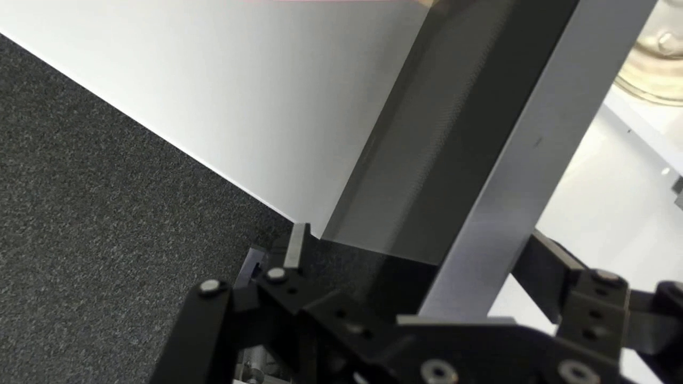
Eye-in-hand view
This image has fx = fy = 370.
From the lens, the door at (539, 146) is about 5.4 in away.
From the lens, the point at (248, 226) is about 52.3 in away.
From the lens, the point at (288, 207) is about 15.2 in away.
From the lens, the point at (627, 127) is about 16.3 in away.
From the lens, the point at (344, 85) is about 14.5 in away.
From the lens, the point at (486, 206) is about 5.5 in away.
